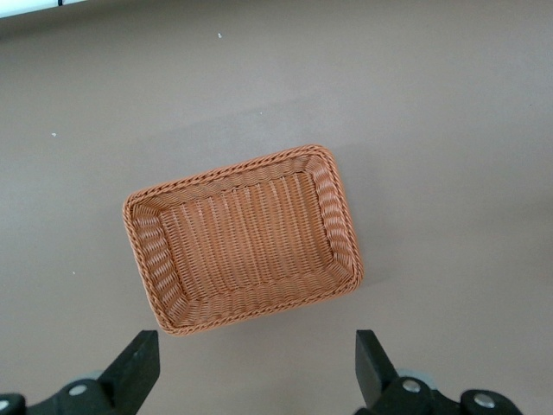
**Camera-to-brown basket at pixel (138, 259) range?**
About 52.7 centimetres

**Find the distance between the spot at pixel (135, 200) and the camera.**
About 51.8 centimetres

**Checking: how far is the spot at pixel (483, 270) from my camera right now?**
About 59.0 centimetres

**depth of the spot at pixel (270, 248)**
About 58.2 centimetres

